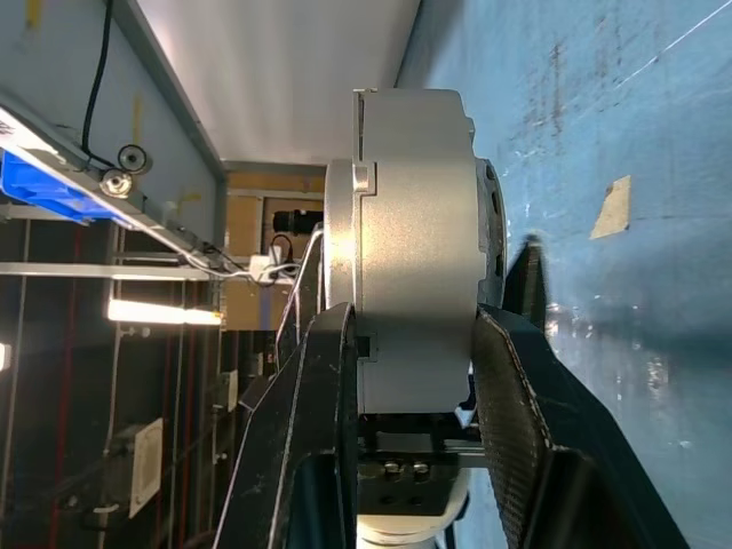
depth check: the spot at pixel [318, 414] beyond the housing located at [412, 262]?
No.
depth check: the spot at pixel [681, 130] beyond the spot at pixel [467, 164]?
Yes.
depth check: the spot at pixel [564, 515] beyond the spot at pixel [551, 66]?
No.
